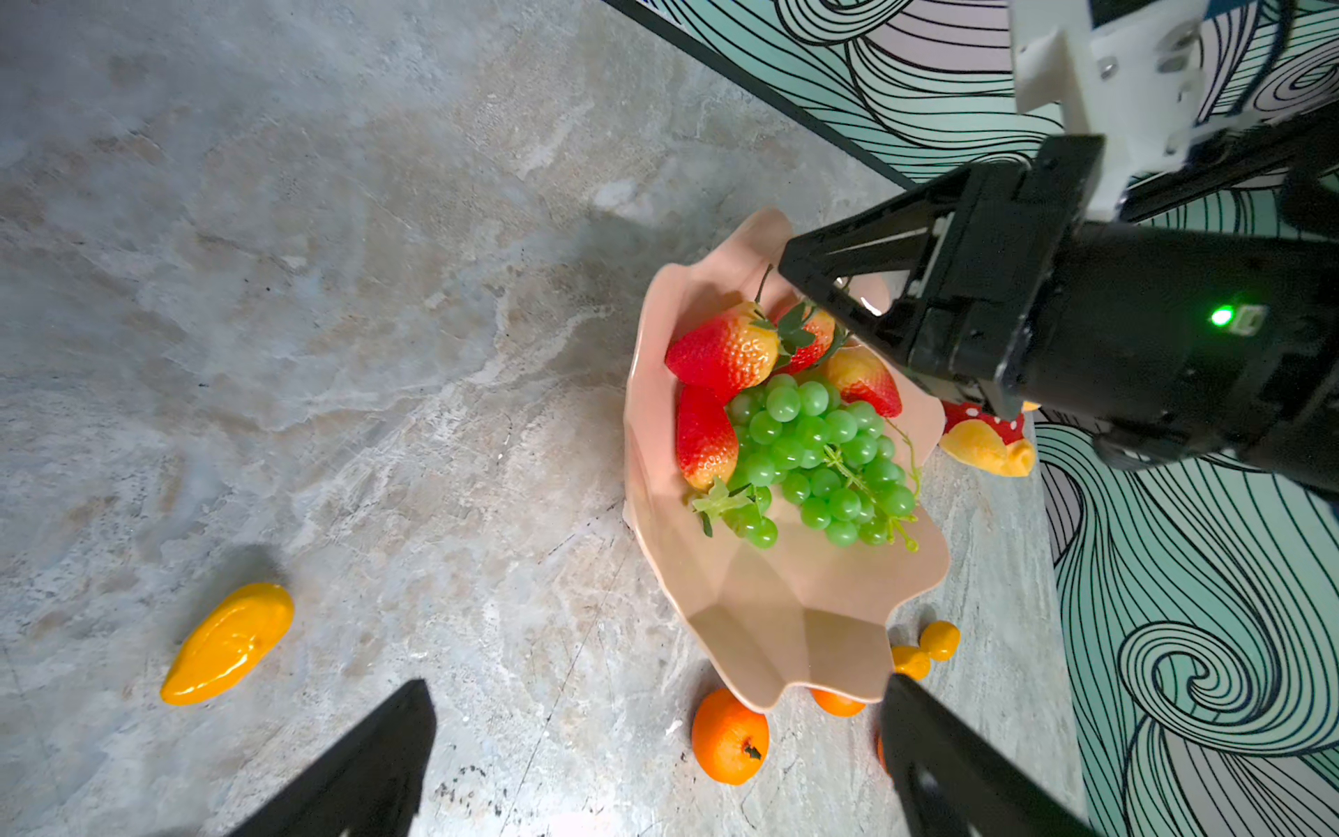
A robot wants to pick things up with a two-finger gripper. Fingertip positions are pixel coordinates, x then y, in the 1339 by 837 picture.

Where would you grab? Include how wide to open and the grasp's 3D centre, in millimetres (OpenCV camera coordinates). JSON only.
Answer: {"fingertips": [[182, 597], [289, 674]], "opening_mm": 43, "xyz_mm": [-151, 69, 168]}

